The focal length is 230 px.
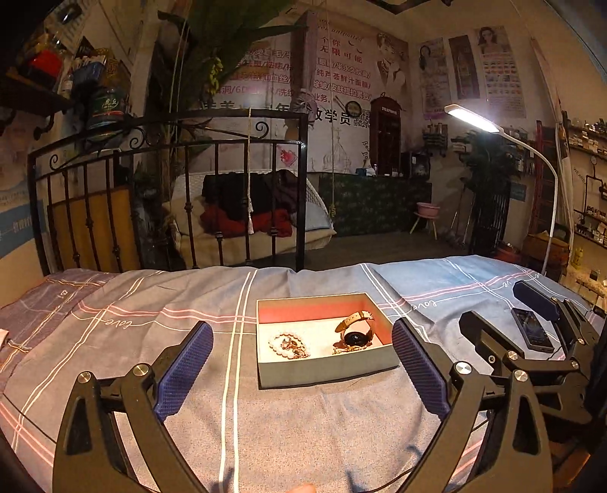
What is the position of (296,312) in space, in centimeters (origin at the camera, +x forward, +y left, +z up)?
(39.7, 1.2, -9.9)

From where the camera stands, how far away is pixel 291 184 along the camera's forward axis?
180.6cm

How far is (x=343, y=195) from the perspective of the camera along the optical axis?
2.52 metres

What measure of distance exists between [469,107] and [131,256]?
12.478ft

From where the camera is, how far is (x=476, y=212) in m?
2.24

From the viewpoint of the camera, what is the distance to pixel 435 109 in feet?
8.45

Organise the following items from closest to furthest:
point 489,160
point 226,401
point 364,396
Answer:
point 226,401 < point 364,396 < point 489,160

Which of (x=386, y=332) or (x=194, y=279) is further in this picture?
(x=194, y=279)

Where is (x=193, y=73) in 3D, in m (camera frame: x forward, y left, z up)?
(1.250, 0.860, 1.429)

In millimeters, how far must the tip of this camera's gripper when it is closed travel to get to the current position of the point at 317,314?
286

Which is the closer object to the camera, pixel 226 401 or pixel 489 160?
pixel 226 401

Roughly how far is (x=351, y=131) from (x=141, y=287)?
3.04 meters

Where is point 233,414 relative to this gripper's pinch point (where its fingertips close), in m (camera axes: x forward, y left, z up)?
(0.076, 0.077, -0.142)

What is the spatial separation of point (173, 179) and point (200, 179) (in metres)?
0.38

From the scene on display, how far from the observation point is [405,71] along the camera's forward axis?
8.808 ft

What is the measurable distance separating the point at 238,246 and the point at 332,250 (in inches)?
44.71

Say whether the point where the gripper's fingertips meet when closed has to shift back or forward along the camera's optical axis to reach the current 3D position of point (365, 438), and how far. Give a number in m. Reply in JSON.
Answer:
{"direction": "forward", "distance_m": 0.052}

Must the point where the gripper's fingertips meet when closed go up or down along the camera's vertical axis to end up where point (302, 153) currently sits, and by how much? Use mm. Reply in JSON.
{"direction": "up", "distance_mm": 449}

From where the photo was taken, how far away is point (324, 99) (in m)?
2.47

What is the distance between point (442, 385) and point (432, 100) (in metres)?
4.00

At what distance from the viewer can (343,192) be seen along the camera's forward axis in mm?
2511

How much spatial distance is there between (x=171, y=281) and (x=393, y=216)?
9.355 ft

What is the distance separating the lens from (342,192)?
2.50 metres

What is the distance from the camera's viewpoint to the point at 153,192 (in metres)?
1.78

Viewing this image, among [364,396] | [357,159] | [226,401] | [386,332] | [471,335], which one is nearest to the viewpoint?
[471,335]

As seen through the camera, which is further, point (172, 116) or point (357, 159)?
point (357, 159)

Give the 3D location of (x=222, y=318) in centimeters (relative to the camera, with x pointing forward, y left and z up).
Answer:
(39.0, 14.5, -11.4)
